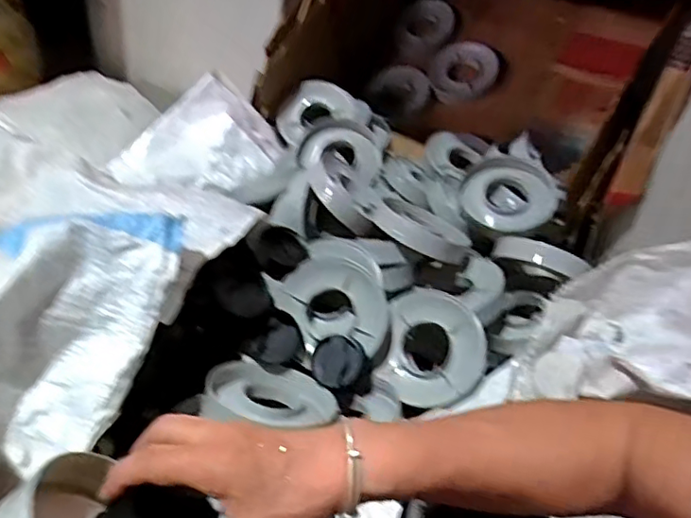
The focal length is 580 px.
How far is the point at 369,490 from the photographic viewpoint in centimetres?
32.8

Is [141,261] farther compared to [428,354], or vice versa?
[428,354]

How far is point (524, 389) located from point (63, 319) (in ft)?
1.742

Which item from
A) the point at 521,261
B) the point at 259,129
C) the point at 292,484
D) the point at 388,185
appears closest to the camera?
the point at 292,484

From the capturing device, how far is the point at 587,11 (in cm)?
148.2

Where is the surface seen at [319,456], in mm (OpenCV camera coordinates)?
(-15, 114, 333)

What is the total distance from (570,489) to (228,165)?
1068 mm

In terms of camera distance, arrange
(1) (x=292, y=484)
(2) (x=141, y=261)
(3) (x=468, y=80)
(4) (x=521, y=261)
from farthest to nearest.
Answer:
(3) (x=468, y=80)
(4) (x=521, y=261)
(2) (x=141, y=261)
(1) (x=292, y=484)

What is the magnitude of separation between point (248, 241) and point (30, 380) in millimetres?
376

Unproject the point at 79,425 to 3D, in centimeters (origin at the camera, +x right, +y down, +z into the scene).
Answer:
(-26.6, 16.7, 56.8)

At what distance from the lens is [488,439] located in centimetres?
34.8

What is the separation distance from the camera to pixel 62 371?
1.952ft

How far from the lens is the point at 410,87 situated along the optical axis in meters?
1.440

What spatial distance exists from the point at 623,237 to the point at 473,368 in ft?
1.219

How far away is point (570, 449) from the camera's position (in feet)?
1.171

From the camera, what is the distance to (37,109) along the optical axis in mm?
1310

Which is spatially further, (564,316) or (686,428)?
(564,316)

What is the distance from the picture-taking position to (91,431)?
0.572 meters

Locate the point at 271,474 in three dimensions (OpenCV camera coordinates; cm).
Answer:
(-4.1, 11.8, 31.5)

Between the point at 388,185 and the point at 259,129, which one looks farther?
the point at 259,129

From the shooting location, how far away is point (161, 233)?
660 millimetres

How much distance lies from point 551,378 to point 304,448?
18.82 inches

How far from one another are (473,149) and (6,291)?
98.2 centimetres
